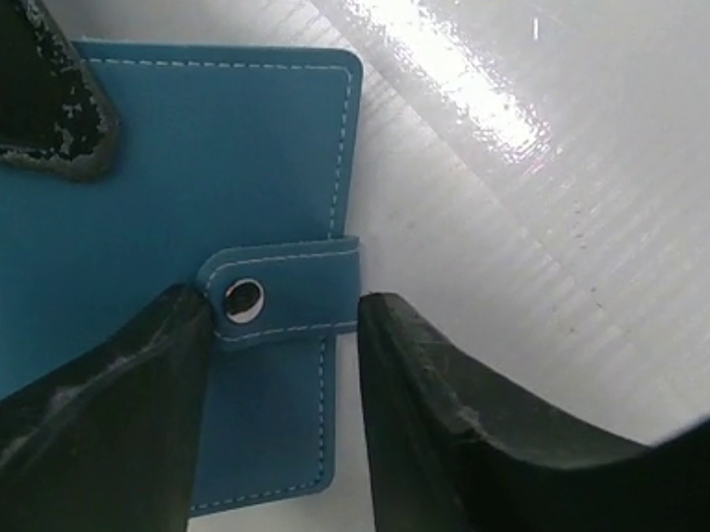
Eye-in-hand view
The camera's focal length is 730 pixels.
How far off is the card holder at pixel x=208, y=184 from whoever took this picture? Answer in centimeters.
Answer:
The distance from the camera to the card holder at pixel x=208, y=184 comes out to 14.0 centimeters.
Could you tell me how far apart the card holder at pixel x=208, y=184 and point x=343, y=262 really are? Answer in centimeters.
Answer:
The distance of the card holder at pixel x=208, y=184 from point x=343, y=262 is about 3.3 centimeters.
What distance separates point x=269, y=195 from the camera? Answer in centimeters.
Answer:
Point x=269, y=195 lies at roughly 14.7 centimeters from the camera.
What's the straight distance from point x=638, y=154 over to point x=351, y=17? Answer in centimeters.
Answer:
The distance from point x=638, y=154 to point x=351, y=17 is 7.2 centimeters.
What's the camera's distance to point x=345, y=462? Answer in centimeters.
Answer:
In this image, the depth of point x=345, y=462 is roughly 18.0 centimeters.
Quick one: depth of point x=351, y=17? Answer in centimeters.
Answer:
The camera sees point x=351, y=17 at a depth of 16.7 centimeters.
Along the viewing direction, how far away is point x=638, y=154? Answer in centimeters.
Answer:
The depth of point x=638, y=154 is 16.7 centimeters.
